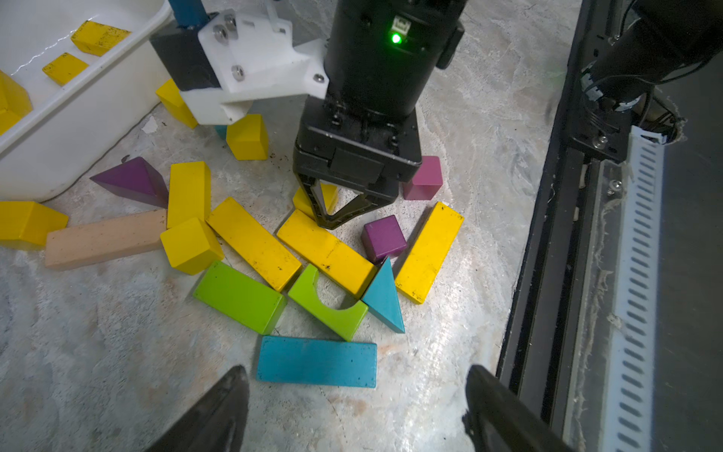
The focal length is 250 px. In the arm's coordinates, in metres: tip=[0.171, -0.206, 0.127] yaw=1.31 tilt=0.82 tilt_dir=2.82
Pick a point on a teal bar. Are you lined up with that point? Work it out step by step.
Teal bar: pixel (317, 360)
Going straight down, the gripper lands at: (349, 352)
Error right in the image: about -0.024 m
Error up in the image: about -0.005 m
Image right, in the arm's axes = (cos(yaw), sin(yaw)) = (cos(1.31), sin(1.31)) = (0.258, 0.966)
Image up, in the arm's axes = (-sin(yaw), cos(yaw)) = (-0.966, 0.258)
Move = error right * image right + error up * image up = -0.024 * (0.258, 0.966) + (-0.005) * (-0.966, 0.258) = (-0.001, -0.024) m
New position = tip + move = (0.171, -0.206) + (-0.001, -0.024) = (0.170, -0.230) m
Length of the move = sqrt((-0.001)^2 + (-0.024)^2) = 0.024 m
Lined up (within 0.02 m)? 0.024 >= 0.02, so no
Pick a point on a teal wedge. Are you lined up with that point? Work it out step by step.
Teal wedge: pixel (385, 300)
Going straight down, the gripper lands at: (349, 352)
Error right in the image: about 0.027 m
Error up in the image: about 0.034 m
Image right, in the arm's axes = (cos(yaw), sin(yaw)) = (cos(1.31), sin(1.31)) = (0.258, 0.966)
Image up, in the arm's axes = (-sin(yaw), cos(yaw)) = (-0.966, 0.258)
Move = error right * image right + error up * image up = 0.027 * (0.258, 0.966) + 0.034 * (-0.966, 0.258) = (-0.026, 0.035) m
New position = tip + move = (0.171, -0.206) + (-0.026, 0.035) = (0.145, -0.171) m
Length of the move = sqrt((-0.026)^2 + 0.035^2) = 0.044 m
Lined up (within 0.02 m)? 0.044 >= 0.02, so no
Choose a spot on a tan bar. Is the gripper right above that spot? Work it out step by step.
Tan bar: pixel (104, 238)
Going straight down, the gripper lands at: (349, 352)
Error right in the image: about -0.202 m
Error up in the image: about 0.083 m
Image right, in the arm's axes = (cos(yaw), sin(yaw)) = (cos(1.31), sin(1.31)) = (0.258, 0.966)
Image up, in the arm's axes = (-sin(yaw), cos(yaw)) = (-0.966, 0.258)
Move = error right * image right + error up * image up = -0.202 * (0.258, 0.966) + 0.083 * (-0.966, 0.258) = (-0.132, -0.174) m
New position = tip + move = (0.171, -0.206) + (-0.132, -0.174) = (0.039, -0.380) m
Length of the move = sqrt((-0.132)^2 + (-0.174)^2) = 0.218 m
Lined up (within 0.02 m)? 0.218 >= 0.02, so no
